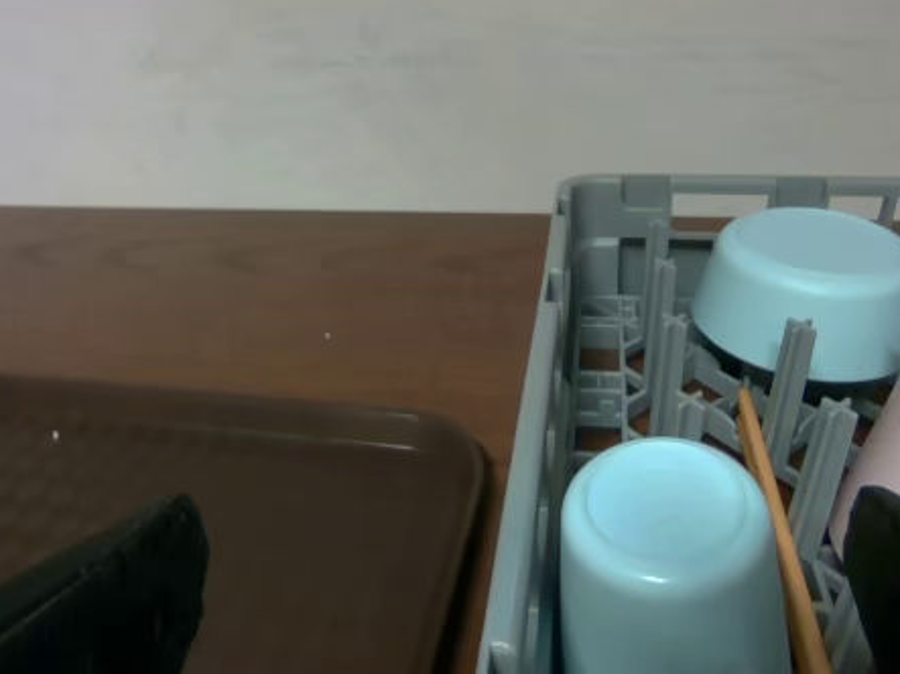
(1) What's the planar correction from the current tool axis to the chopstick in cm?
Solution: 10.3 cm right; 12.7 cm down
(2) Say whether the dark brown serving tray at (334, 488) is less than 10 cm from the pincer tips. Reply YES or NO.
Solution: NO
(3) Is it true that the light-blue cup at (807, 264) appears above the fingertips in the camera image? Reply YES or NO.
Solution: YES
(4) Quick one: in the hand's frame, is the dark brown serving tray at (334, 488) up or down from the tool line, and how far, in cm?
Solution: 14.5 cm down
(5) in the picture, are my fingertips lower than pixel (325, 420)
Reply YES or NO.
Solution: YES
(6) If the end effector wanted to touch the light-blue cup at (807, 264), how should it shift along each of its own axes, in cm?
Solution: 13.9 cm right; 4.1 cm down; 22.1 cm forward
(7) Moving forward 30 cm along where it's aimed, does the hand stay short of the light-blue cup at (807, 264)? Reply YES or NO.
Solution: NO
